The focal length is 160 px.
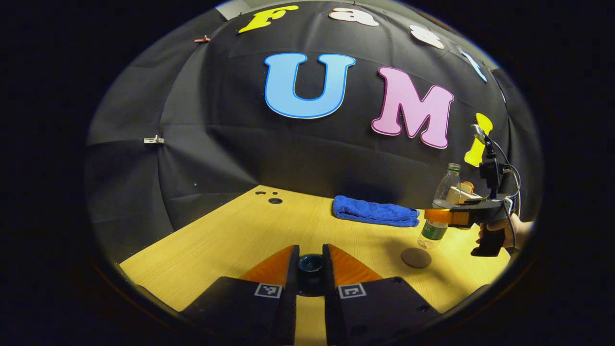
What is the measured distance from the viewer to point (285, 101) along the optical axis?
0.479m

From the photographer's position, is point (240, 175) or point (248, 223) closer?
point (248, 223)

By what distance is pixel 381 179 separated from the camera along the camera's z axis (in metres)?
0.558

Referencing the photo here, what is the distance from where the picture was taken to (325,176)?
60.4 cm

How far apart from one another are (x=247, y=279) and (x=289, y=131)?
21.29 inches

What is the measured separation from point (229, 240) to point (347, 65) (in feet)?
2.319

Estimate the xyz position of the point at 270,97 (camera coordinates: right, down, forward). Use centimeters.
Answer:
(-13.2, -33.4, 47.9)

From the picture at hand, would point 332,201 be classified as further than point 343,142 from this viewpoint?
Yes

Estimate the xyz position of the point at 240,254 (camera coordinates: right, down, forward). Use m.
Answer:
(-0.140, 0.184, 0.267)

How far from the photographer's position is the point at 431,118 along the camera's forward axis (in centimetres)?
39.8

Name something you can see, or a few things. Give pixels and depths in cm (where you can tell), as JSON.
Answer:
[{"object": "folded blue towel", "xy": [372, 211], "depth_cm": 52.9}, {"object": "round brown coaster", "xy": [415, 258], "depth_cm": 26.8}, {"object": "water bottle", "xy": [447, 188]}, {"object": "dark teacup lid", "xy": [310, 263], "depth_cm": 11.4}, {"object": "pale wooden table", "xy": [269, 225], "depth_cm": 40.6}]

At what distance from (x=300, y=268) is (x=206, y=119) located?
73.8 centimetres

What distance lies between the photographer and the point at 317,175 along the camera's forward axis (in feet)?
2.007

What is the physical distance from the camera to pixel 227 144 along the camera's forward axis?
609 millimetres

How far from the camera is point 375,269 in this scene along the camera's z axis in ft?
0.839

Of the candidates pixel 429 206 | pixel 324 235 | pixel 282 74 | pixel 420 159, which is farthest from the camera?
pixel 429 206

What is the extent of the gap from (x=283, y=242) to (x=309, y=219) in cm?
15.2

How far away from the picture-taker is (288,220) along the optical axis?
0.452 meters
